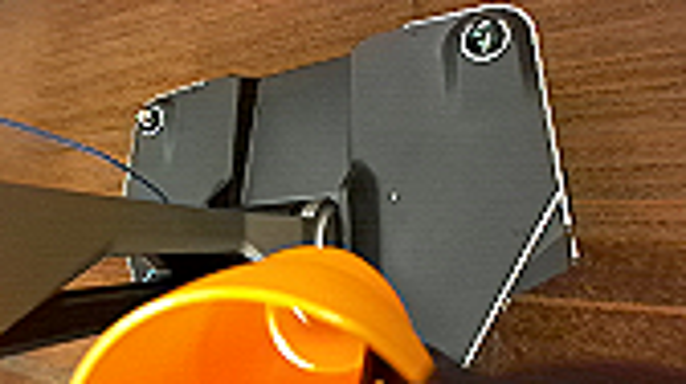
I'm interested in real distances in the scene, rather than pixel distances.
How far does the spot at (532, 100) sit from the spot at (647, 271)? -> 383 mm
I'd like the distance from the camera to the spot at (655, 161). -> 555 mm
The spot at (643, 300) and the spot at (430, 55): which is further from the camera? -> the spot at (643, 300)
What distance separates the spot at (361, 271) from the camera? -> 136 mm
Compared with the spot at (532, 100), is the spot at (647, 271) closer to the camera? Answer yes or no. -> no
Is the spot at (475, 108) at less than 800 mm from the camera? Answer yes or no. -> yes
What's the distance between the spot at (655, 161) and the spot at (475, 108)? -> 342 mm
